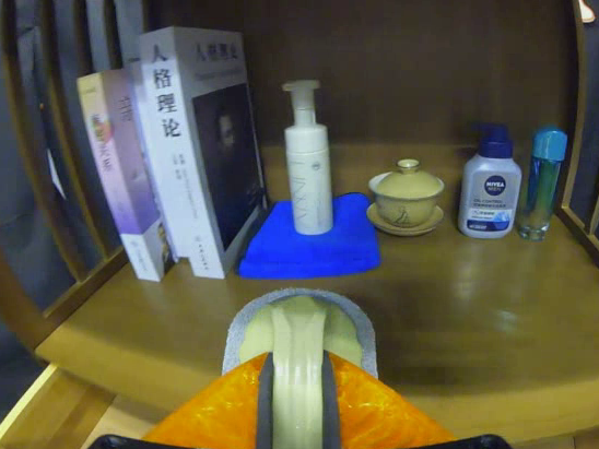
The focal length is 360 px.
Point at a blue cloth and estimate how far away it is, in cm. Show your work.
Position in the image: (289, 257)
Edge pixels: (250, 245), (374, 231)
Apparent size = sqrt((374 - 250)^2 + (245 - 231)^2) = 125 px
True size ≈ 13.0 cm
Distance from the camera = focal length * true size / apparent size = 360 * 13.0 / 125 = 37.4 cm
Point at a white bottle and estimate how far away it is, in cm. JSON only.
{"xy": [493, 172], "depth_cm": 32.0}
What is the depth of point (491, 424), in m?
0.16
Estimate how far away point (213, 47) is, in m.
0.31
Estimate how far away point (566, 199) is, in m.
0.36
